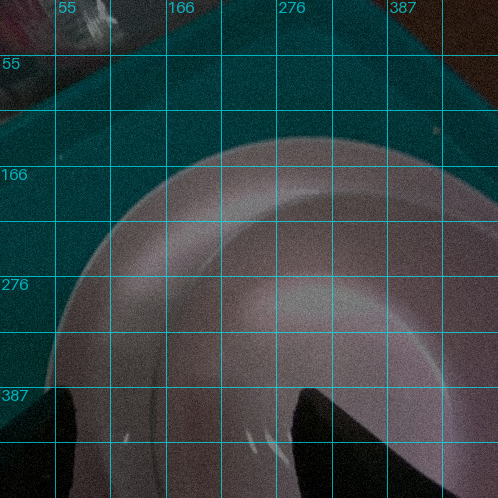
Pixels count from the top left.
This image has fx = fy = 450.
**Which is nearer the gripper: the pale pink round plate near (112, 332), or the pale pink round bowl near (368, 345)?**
pale pink round plate

